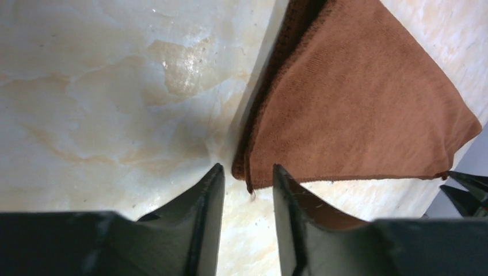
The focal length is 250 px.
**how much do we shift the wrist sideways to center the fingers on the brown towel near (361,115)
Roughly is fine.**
The lateral move that lines the hand up with the brown towel is 0.11 m to the right.

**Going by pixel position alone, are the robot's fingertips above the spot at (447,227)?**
Yes.

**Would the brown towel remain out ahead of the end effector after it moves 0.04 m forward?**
Yes.

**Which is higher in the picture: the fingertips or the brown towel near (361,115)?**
In the picture, the brown towel near (361,115) appears higher than the fingertips.

